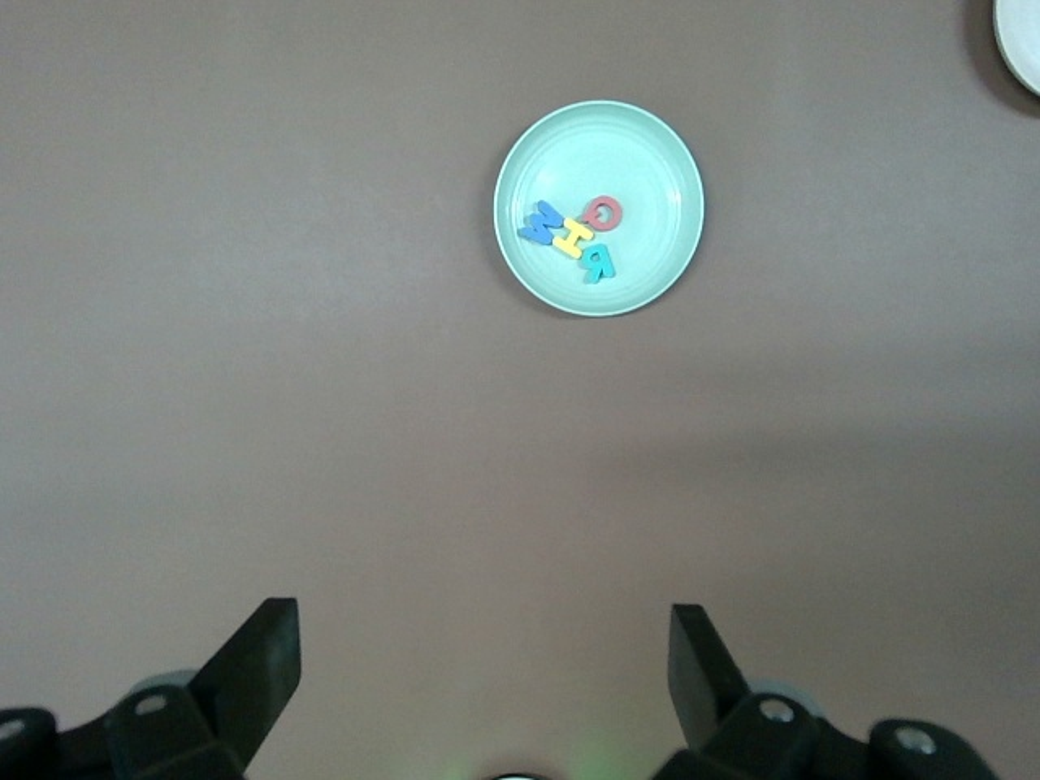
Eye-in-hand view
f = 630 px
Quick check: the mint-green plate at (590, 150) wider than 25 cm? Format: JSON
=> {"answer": false}
